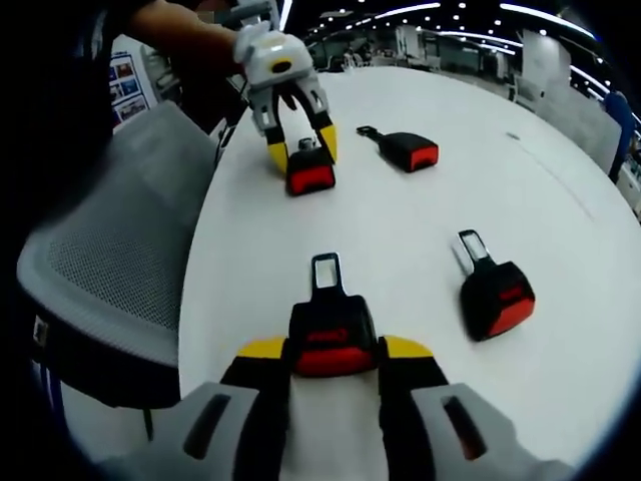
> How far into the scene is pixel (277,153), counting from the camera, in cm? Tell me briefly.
23.5cm or so.
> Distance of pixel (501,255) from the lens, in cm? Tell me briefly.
Somewhere near 14.1cm.
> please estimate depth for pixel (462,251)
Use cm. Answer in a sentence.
Its depth is about 15.2cm.
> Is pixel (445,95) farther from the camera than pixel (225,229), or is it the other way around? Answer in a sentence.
Pixel (445,95) is farther.
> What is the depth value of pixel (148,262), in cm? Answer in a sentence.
Its depth is about 17.5cm.
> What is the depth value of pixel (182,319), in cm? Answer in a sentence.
It's roughly 15.3cm from the lens.
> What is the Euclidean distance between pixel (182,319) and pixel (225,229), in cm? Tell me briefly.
10.7cm
